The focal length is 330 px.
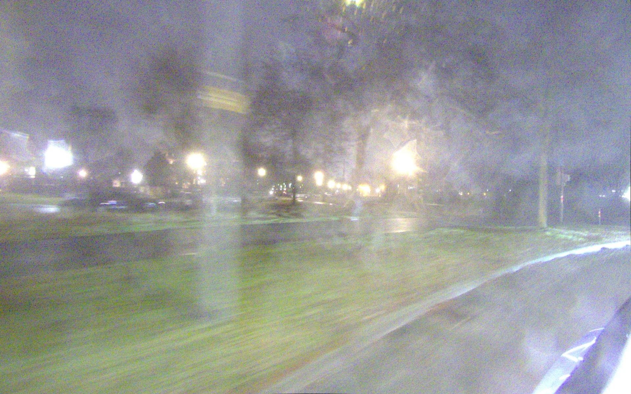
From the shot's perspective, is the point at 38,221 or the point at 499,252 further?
the point at 38,221

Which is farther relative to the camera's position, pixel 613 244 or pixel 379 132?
pixel 613 244

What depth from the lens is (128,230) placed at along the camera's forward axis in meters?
9.74

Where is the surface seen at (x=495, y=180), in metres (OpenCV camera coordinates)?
(32.35, -2.25, 57.44)

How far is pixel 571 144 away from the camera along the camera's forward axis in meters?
14.8

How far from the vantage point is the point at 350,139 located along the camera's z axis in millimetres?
26809

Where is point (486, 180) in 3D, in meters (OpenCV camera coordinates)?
(30.84, -2.12, 57.27)

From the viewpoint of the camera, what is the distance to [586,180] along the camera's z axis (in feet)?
166

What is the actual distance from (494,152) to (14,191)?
69832 mm

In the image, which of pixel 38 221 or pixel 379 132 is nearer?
pixel 379 132

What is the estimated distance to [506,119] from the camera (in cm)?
1525

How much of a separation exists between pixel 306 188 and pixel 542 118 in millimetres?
18314

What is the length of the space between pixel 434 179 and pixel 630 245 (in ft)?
177

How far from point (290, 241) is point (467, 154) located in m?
59.7

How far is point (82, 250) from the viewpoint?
6.97 meters

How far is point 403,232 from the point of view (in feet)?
37.7

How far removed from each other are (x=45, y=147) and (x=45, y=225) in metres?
65.0

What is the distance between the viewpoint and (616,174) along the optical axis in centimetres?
2892

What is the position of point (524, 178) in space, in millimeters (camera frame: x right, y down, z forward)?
(35137, -2346, 53691)

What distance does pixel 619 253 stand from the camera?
28.3 ft

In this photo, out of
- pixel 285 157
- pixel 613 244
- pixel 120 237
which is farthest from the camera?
pixel 285 157

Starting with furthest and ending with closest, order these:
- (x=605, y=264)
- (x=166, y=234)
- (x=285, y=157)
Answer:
(x=285, y=157) > (x=166, y=234) > (x=605, y=264)

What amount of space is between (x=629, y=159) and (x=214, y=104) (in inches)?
1444
